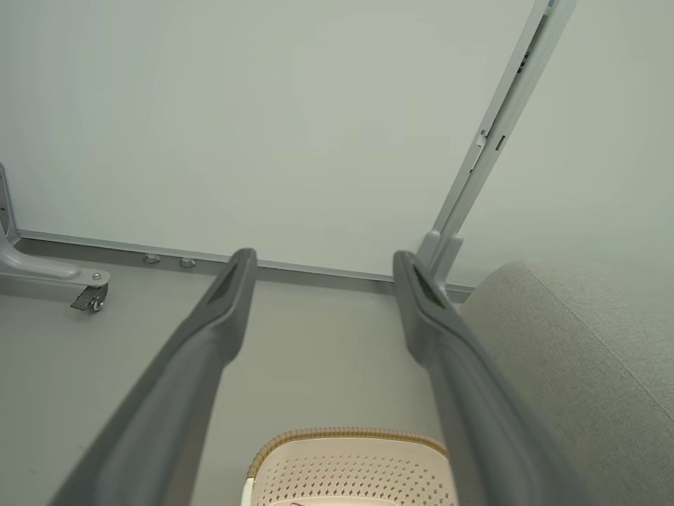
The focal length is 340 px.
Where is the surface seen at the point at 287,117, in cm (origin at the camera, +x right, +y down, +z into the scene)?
(-10.2, -27.9, 71.1)

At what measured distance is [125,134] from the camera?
66.7cm

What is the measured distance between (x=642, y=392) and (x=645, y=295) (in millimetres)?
239

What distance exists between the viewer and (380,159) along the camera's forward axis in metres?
0.79

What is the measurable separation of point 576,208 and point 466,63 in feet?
1.73

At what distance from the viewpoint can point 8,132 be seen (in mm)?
621

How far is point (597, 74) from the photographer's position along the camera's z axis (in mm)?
776

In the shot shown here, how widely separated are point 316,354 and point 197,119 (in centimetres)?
56.6

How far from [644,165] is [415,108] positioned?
0.67m

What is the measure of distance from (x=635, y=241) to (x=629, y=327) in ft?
2.44

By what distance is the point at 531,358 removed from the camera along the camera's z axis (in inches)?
22.29

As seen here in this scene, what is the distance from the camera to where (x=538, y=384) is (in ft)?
1.77

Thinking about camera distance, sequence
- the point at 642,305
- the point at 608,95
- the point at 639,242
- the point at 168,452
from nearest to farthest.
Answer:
1. the point at 168,452
2. the point at 642,305
3. the point at 608,95
4. the point at 639,242

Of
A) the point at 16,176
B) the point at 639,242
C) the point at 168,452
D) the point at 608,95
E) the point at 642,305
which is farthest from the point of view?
the point at 639,242

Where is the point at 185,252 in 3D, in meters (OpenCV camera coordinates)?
(-0.376, -0.001, 0.830)

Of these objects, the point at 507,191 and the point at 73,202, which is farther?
the point at 507,191

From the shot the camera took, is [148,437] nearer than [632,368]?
Yes

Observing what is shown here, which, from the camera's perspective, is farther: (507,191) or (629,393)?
(507,191)

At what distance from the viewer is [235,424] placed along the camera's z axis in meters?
0.59

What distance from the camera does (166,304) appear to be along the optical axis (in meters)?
0.78

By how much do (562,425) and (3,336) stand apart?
3.181 ft

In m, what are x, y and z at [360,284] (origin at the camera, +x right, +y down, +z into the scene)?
(0.072, 0.098, 1.050)

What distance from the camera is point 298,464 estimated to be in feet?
1.56
